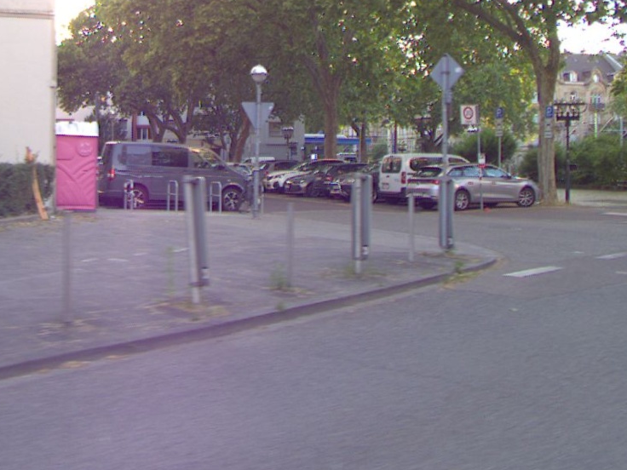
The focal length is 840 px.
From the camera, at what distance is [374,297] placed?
9.03m

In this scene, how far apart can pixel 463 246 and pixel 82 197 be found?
11.3 m

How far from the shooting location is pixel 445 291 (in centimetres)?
957

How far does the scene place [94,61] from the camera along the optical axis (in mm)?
67104

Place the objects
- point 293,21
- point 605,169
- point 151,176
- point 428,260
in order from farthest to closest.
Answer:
1. point 605,169
2. point 293,21
3. point 151,176
4. point 428,260

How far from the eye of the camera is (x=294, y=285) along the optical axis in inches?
351

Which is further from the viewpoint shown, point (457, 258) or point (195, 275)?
point (457, 258)

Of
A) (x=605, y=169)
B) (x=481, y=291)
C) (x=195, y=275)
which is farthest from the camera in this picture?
(x=605, y=169)

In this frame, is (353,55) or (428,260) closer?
(428,260)

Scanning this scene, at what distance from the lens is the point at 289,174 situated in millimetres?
37669

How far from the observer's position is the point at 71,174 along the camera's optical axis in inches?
826

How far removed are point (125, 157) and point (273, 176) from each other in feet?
53.8

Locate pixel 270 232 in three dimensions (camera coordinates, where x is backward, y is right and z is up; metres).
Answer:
(-14.15, -0.74, 0.04)

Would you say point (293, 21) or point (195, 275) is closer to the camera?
point (195, 275)

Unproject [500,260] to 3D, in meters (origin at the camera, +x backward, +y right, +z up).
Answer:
(-12.40, 2.46, -0.29)

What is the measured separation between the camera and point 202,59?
5185cm

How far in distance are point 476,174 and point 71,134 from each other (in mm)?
13078

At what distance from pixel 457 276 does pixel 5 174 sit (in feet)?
28.5

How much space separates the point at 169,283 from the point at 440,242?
6.09 m

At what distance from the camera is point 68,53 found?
68.1 m

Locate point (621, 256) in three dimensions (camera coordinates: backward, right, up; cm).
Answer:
(-1298, 415, -23)

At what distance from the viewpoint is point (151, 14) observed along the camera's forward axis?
4661 centimetres

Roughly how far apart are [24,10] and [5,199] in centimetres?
654
